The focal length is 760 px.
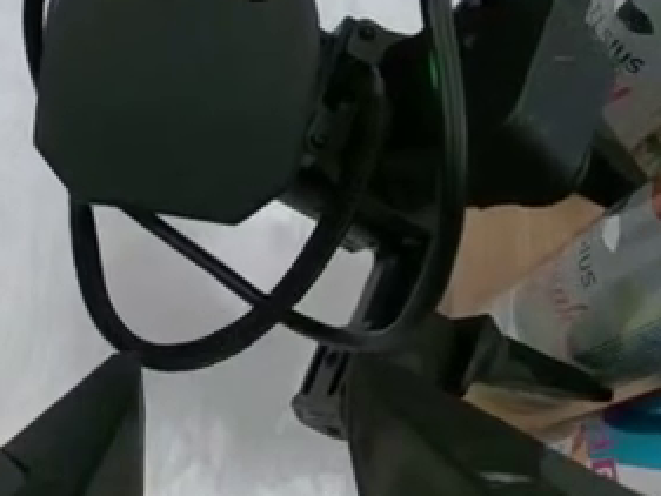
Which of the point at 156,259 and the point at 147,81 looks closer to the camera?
the point at 147,81

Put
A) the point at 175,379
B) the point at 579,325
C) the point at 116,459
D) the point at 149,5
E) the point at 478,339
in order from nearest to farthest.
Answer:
1. the point at 116,459
2. the point at 149,5
3. the point at 478,339
4. the point at 579,325
5. the point at 175,379

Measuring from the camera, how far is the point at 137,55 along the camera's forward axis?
148 millimetres

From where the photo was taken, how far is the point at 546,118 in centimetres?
21.0

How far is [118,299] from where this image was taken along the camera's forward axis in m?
0.38

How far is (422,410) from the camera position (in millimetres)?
92

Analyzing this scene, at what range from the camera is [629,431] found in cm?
26.6

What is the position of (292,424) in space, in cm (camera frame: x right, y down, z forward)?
(-2.0, 8.7, 38.0)

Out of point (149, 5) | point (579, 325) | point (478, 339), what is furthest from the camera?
point (579, 325)

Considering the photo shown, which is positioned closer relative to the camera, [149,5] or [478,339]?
[149,5]

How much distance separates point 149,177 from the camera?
15.1 cm

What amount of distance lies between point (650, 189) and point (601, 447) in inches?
3.42

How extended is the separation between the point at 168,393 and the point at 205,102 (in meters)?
0.25

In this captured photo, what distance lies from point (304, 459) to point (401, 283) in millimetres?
153

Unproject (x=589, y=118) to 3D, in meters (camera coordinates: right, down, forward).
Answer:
(0.066, -0.034, 0.220)

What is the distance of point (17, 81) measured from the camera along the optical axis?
0.41 meters

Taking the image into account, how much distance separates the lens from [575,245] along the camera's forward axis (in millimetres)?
310

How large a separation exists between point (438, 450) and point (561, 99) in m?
0.15

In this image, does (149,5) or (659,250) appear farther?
(659,250)

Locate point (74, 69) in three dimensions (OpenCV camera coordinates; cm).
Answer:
(-5.0, -3.5, 14.5)

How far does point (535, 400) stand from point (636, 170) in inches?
3.64

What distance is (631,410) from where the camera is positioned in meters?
0.27

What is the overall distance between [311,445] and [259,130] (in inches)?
10.00
